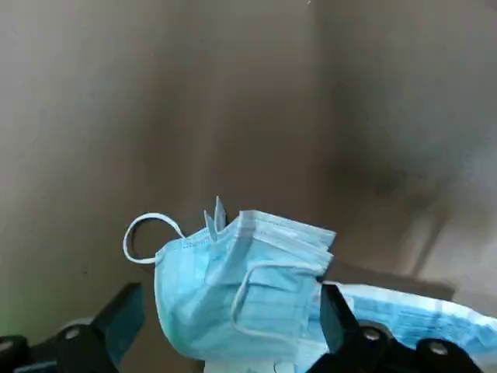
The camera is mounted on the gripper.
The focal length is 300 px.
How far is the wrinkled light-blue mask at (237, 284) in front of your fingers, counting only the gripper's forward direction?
5.5 centimeters.
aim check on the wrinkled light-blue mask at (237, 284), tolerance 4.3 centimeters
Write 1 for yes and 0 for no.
1
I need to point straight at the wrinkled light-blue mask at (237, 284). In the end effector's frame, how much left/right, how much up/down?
Left 0.2 centimeters, down 2.3 centimeters.
